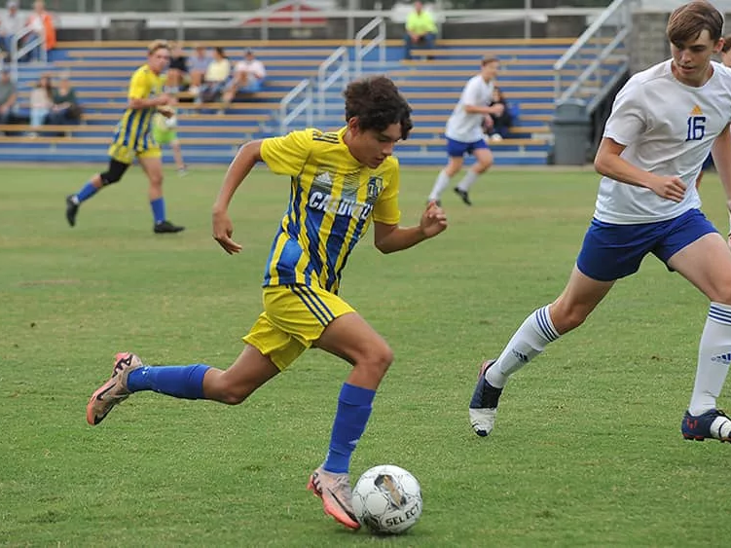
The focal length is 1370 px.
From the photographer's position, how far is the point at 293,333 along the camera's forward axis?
5458 millimetres

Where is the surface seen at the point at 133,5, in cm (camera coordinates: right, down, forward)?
(-659, -765, 3883)

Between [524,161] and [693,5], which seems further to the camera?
[524,161]

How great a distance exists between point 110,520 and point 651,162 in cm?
306

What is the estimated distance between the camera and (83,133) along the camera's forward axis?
3529cm

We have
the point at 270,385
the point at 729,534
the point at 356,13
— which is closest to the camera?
the point at 729,534

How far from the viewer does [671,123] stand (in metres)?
6.41

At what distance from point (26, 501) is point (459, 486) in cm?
178

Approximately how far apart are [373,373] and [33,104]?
31399 millimetres

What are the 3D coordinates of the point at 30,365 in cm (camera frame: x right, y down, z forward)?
(-210, 58, 857)

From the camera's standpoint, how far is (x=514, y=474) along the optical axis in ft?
19.4

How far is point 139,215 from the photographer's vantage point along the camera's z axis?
19.5 meters

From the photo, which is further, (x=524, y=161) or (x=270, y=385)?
(x=524, y=161)

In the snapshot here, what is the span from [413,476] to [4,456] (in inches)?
80.3

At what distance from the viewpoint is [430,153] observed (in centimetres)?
3237

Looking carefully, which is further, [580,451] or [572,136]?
[572,136]

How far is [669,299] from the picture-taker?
1116cm

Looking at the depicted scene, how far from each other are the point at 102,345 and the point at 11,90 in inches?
1086

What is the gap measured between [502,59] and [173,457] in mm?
29476

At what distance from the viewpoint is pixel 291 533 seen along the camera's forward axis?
511 cm

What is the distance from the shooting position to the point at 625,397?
24.3 ft

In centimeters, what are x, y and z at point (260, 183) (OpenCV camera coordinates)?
(-203, -175, 2634)

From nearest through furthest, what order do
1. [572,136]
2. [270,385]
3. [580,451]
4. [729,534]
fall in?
[729,534], [580,451], [270,385], [572,136]
